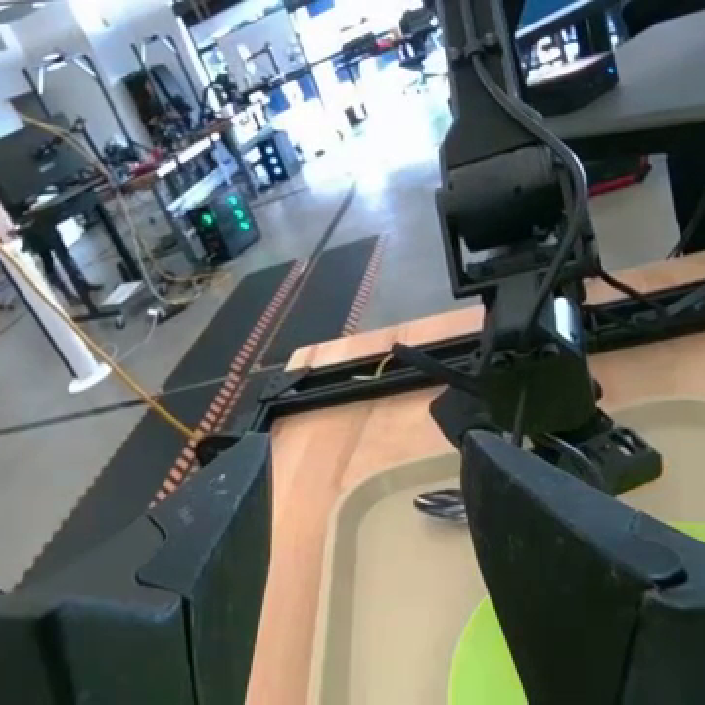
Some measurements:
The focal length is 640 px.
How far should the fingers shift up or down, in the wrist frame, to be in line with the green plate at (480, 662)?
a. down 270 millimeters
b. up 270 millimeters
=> a
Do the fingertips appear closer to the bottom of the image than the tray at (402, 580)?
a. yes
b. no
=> b
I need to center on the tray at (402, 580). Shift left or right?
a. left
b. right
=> b
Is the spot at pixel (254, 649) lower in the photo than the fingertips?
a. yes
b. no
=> a
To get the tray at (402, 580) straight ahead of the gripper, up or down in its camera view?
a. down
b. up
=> a
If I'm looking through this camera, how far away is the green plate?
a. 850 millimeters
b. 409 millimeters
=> b
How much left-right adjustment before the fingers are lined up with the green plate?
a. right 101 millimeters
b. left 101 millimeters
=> a
